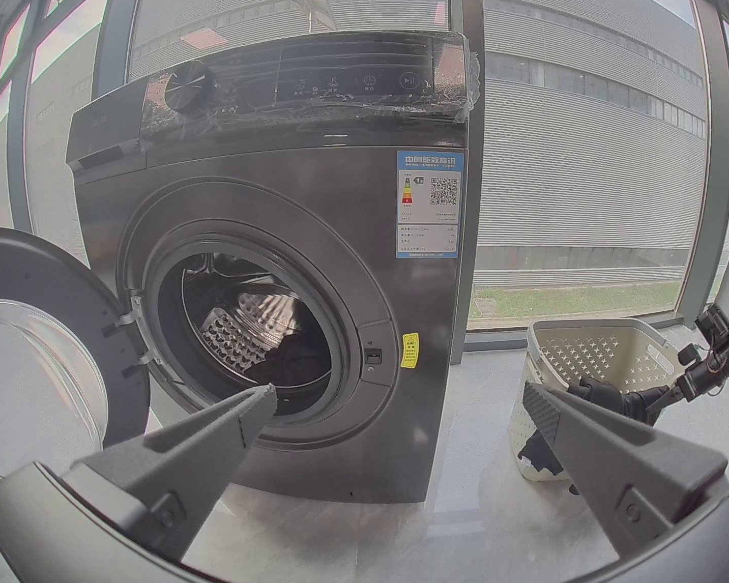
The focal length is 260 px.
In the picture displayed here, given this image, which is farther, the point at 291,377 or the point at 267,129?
the point at 291,377

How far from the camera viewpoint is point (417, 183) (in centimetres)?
24.1

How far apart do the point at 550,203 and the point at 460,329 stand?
1.931 ft

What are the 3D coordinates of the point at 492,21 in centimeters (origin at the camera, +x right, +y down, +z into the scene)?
(41.1, -89.2, 53.5)

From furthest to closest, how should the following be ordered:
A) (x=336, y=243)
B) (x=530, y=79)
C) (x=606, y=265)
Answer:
1. (x=606, y=265)
2. (x=530, y=79)
3. (x=336, y=243)

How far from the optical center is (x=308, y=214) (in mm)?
268

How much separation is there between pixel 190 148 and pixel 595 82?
1.266 meters

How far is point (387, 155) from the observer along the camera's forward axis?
232 millimetres

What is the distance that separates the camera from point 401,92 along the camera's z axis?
0.199 meters

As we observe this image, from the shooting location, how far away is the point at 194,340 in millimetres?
454

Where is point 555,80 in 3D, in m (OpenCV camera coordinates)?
(0.668, -0.732, 0.599)

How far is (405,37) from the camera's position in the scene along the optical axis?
0.596ft

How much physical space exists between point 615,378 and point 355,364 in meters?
0.796

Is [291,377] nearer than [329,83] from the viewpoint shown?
No

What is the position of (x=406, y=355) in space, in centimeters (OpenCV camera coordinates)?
(5.2, 8.3, 33.2)

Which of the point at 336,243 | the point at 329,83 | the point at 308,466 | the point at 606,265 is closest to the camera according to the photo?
the point at 329,83

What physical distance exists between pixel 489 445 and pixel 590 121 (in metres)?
1.177

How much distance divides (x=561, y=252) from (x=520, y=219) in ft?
0.828

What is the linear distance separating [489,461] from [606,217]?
3.370ft

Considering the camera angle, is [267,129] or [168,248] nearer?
[267,129]

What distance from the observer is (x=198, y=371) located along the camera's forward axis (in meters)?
0.435

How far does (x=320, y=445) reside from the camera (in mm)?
439

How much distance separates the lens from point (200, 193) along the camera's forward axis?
0.888 ft
